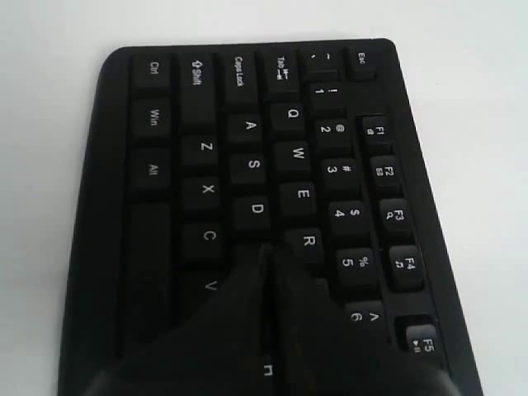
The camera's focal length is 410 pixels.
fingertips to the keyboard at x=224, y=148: 70 mm
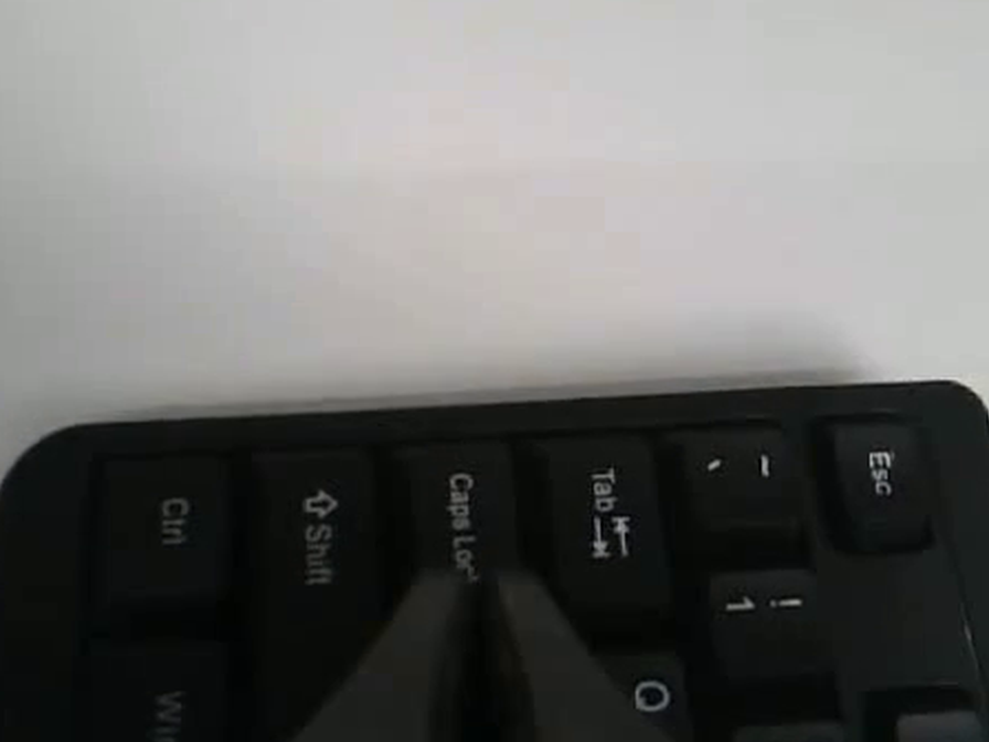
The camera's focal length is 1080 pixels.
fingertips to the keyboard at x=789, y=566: 48 mm
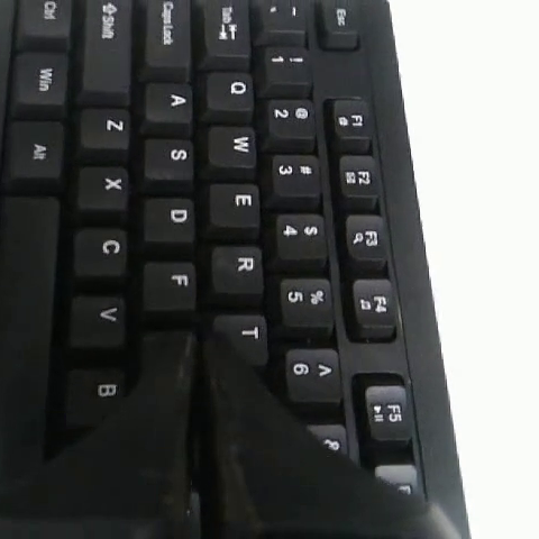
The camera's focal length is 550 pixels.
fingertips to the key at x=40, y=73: 109 mm
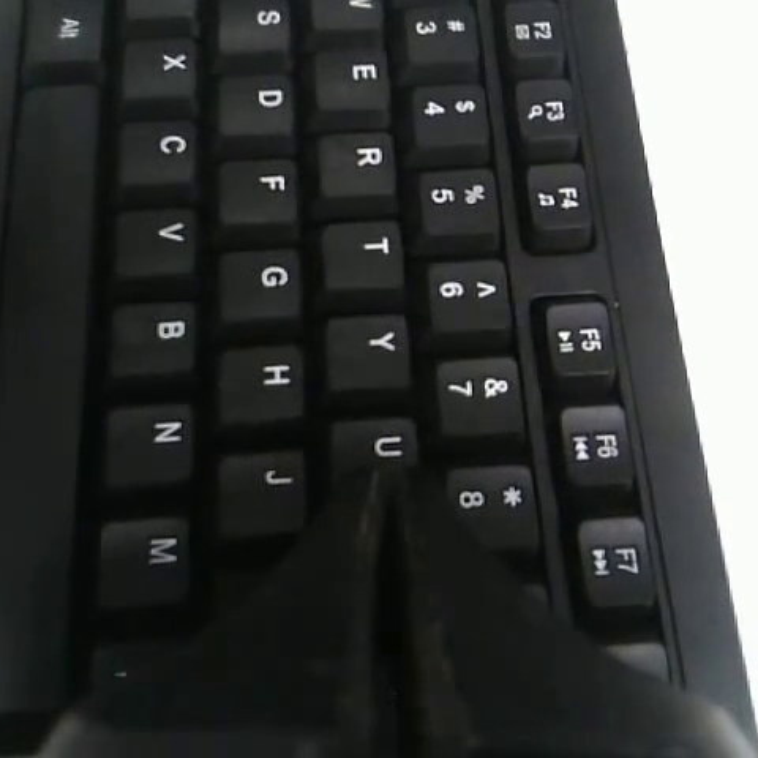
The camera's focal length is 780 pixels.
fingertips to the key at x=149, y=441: 46 mm
